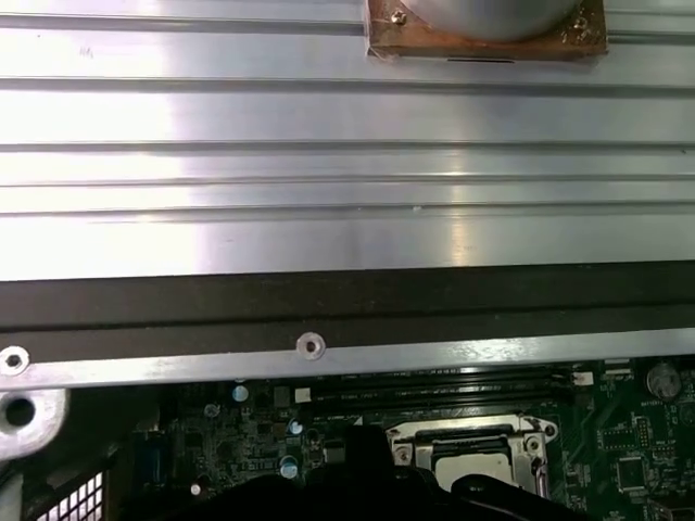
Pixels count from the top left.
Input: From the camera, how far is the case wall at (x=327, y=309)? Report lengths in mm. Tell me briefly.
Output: The depth of the case wall at (x=327, y=309) is 76 mm.
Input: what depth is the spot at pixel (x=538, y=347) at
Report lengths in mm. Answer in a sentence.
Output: The distance between the lens and the spot at pixel (x=538, y=347) is 81 mm.
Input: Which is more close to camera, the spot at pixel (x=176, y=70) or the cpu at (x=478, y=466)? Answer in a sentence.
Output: In this photo, of the spot at pixel (x=176, y=70) and the cpu at (x=478, y=466), the one closer to the camera is the cpu at (x=478, y=466).
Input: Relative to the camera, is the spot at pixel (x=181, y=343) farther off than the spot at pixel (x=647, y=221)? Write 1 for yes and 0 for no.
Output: 0
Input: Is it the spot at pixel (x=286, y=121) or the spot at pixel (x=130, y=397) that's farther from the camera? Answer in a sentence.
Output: Between the spot at pixel (x=286, y=121) and the spot at pixel (x=130, y=397), the one lying at greater depth is the spot at pixel (x=286, y=121).
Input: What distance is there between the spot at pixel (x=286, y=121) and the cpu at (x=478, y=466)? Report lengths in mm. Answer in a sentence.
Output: The segment joining the spot at pixel (x=286, y=121) and the cpu at (x=478, y=466) has a length of 221 mm.
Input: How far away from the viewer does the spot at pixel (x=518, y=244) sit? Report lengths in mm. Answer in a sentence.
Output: The spot at pixel (x=518, y=244) lies at roughly 273 mm from the camera.
